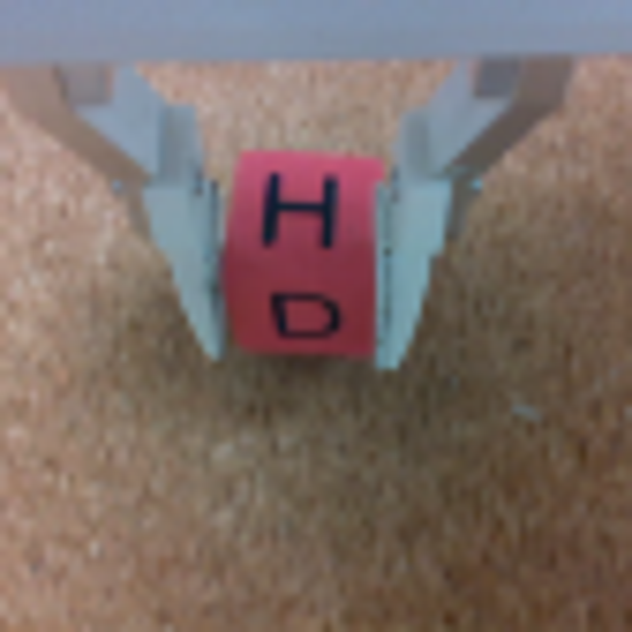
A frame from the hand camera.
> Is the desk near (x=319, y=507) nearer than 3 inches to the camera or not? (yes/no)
no
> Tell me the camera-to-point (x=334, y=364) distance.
Maybe 7.7 inches.
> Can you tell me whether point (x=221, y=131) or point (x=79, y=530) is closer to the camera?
Point (x=79, y=530) is closer.
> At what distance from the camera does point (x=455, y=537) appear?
6.9 inches.
